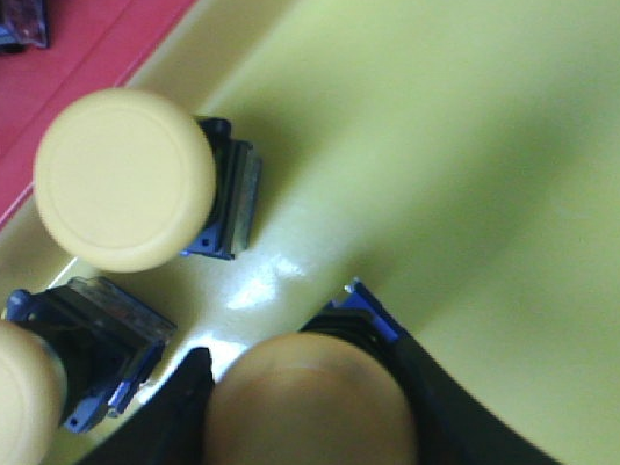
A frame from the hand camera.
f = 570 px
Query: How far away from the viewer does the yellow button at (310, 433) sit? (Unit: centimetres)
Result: 8.9 centimetres
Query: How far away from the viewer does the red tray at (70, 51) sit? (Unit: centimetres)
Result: 19.6 centimetres
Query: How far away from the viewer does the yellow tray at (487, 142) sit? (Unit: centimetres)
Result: 18.1 centimetres
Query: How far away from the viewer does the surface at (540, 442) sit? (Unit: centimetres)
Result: 17.8 centimetres
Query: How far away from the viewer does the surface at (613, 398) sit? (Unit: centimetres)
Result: 17.6 centimetres
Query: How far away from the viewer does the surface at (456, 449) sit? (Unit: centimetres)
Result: 7.5 centimetres
